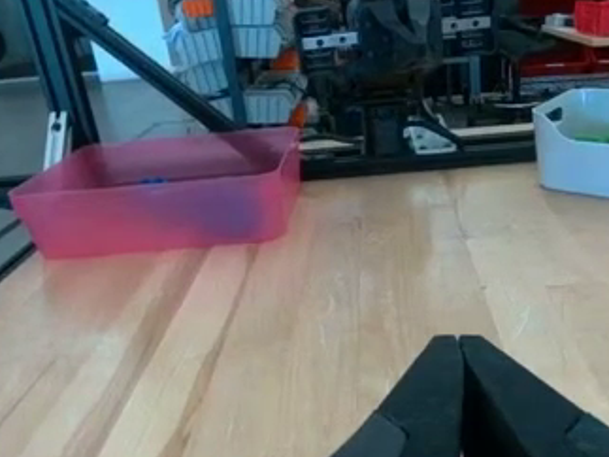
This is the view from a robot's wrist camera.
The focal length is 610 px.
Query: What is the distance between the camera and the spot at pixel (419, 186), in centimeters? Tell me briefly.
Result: The distance between the lens and the spot at pixel (419, 186) is 67.4 centimeters.
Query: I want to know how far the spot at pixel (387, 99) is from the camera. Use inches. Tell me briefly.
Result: The camera sees the spot at pixel (387, 99) at a depth of 28.0 inches.
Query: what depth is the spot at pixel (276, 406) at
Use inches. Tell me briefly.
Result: Measured from the camera, the spot at pixel (276, 406) is 13.9 inches away.
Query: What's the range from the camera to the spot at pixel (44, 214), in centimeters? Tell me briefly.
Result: Looking through the camera, the spot at pixel (44, 214) is about 58.8 centimeters away.
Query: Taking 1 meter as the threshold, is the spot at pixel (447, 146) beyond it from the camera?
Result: No.
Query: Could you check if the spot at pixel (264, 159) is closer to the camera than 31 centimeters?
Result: No.
